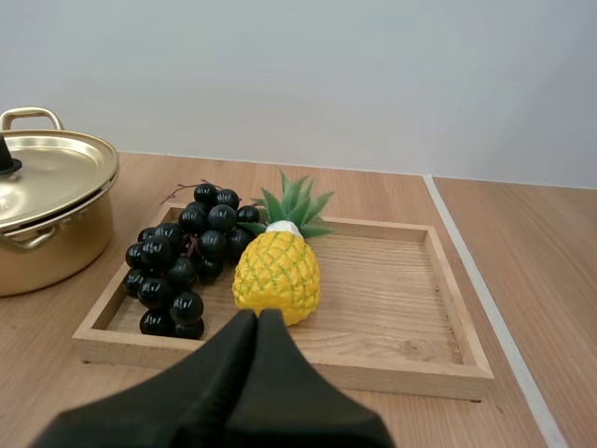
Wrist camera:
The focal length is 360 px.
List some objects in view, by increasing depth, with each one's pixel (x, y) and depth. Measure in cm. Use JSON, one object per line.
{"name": "yellow toy pineapple", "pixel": [278, 269], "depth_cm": 22.7}
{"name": "black grape bunch", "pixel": [166, 261], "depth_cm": 23.9}
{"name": "gold cooking pot", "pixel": [56, 215], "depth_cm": 25.0}
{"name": "wooden tray", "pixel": [392, 315], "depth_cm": 27.3}

